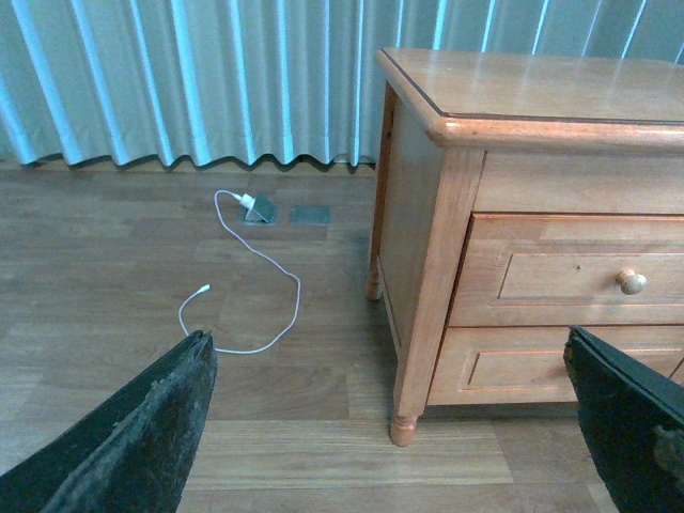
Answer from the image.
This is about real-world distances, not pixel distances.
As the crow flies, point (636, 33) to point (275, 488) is 164.2 cm.
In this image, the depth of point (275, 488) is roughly 60.9 cm.
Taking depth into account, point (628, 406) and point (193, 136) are 160.3 cm apart.
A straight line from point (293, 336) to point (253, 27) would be 102.3 cm long.
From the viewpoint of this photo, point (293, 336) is 87.5 cm away.
